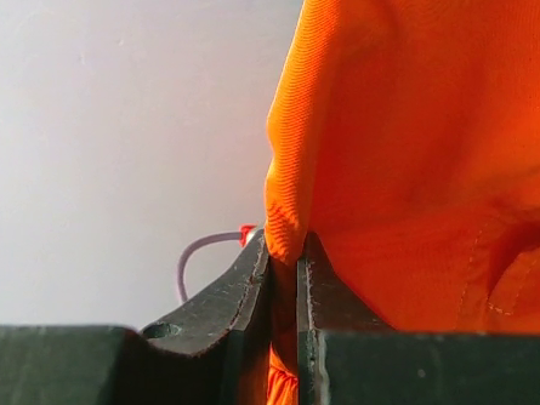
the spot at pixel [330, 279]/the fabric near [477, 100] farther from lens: The fabric near [477, 100].
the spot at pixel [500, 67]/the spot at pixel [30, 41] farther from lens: The spot at pixel [30, 41].
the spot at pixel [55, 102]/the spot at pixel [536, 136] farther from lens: The spot at pixel [55, 102].
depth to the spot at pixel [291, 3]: 72.2 cm.
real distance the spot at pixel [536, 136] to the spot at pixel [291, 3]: 62.9 cm.
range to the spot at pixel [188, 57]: 67.5 cm.
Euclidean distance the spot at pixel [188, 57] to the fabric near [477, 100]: 57.3 cm.
